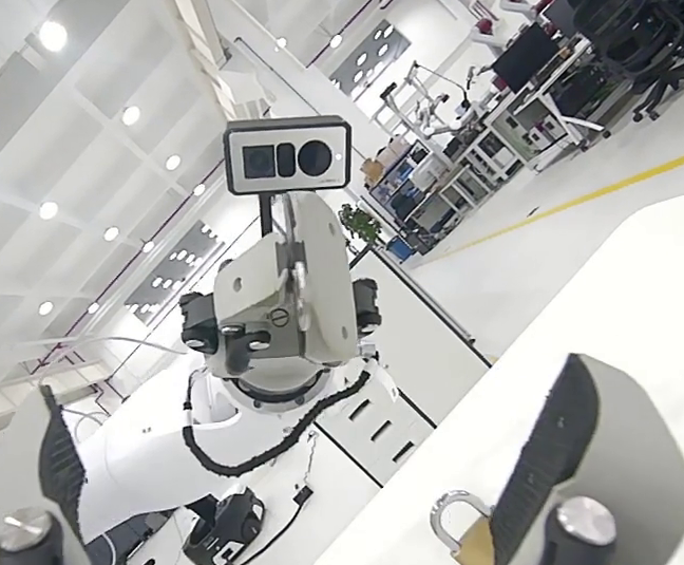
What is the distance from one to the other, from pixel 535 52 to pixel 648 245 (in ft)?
16.270

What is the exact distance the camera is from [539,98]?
4838mm

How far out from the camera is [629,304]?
46.7 centimetres

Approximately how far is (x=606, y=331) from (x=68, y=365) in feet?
22.117

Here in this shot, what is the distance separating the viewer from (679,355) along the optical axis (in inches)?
14.25

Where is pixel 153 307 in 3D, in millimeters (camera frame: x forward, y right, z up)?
(6232, -2382, -267)

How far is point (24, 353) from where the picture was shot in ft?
19.824

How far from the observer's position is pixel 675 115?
353.5 cm

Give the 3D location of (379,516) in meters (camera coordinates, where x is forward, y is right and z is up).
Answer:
(0.530, 0.045, -0.252)

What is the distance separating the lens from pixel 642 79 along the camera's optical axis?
4044mm

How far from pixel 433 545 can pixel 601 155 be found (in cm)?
442.6

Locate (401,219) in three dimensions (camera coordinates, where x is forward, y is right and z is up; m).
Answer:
(6.417, 0.722, 0.778)

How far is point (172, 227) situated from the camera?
6.279 metres

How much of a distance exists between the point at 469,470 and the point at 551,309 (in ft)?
0.737

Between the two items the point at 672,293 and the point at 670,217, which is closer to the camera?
the point at 672,293

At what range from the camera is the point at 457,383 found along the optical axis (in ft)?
7.408

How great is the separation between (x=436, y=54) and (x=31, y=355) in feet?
21.101

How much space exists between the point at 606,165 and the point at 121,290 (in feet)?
17.121

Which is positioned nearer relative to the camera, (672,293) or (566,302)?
(672,293)

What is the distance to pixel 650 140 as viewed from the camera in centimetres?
351.6
